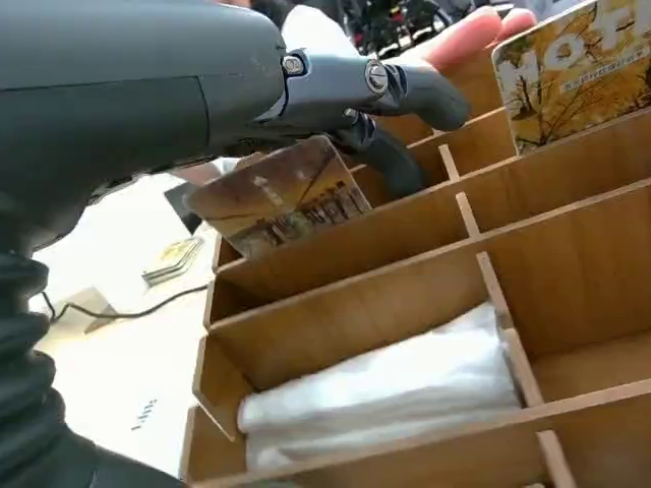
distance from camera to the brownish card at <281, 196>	14.9 centimeters
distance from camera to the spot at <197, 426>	13.9 centimeters
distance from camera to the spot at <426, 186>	16.8 centimeters
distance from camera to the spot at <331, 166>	13.9 centimeters
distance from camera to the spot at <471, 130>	15.8 centimeters
